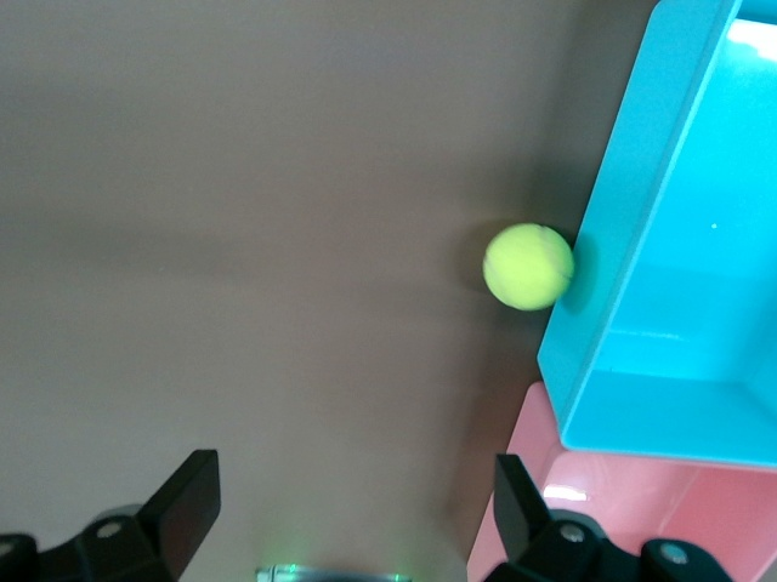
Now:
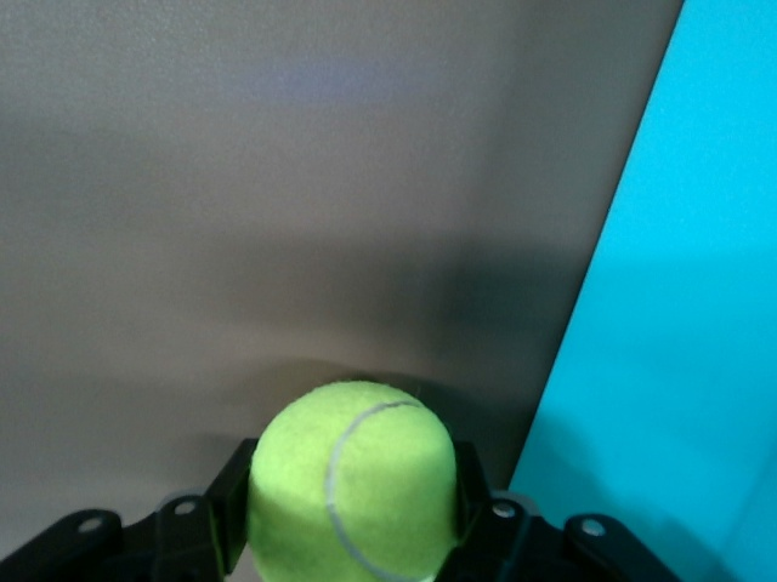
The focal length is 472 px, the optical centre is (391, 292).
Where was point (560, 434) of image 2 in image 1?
[587, 237]
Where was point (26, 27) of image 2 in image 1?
[375, 90]
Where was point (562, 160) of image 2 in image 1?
[586, 111]
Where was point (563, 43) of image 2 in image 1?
[584, 59]
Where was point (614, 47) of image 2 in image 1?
[610, 57]
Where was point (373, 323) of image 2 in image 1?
[501, 192]
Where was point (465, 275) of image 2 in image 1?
[542, 168]
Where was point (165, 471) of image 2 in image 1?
[415, 261]
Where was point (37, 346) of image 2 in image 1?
[371, 209]
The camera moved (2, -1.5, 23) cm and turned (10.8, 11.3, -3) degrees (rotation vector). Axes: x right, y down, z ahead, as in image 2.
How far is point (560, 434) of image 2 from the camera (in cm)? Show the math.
Match in image 1: (587, 237)
Lens distortion: small
Without the rotation = (587, 237) rotated by (-10.8, -11.3, 3) degrees = (485, 334)
Parallax in y = 334 - 434 = -100 px
Pixels from centre = 334 - 292 = 42 px
Depth = (focal length · move down - pixels from centre · move ahead) / parallax = (472 · (-1.5) - 42 · 23) / (-100) = (-708 - 966) / (-100) = -1674 / (-100) = 16.7 cm
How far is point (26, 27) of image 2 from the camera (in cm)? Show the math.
Match in image 1: (375, 90)
Lens distortion: small
Without the rotation = (375, 90) rotated by (-10.8, -11.3, 3) degrees = (292, 182)
Parallax in x = 292 - 26 = 266 px
Pixels from centre = 292 - 391 = -99 px
Depth = (focal length · move right - pixels from centre · move ahead) / parallax = (472 · 2 - (-99) · 23) / 266 = (944 - (-2277)) / 266 = 3221 / 266 = 12.1 cm
